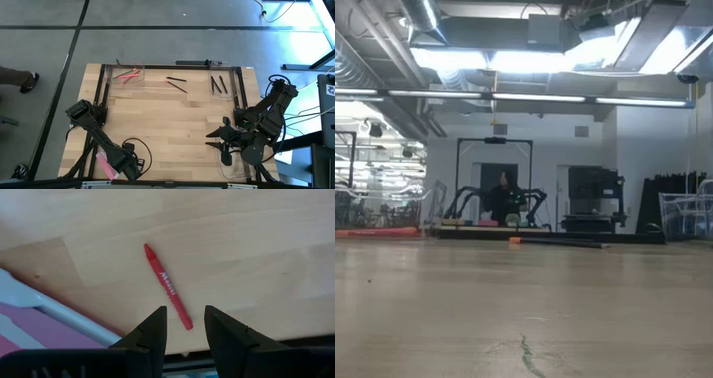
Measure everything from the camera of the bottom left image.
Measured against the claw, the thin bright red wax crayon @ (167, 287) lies left.
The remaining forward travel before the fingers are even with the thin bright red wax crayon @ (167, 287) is 1.8 inches.
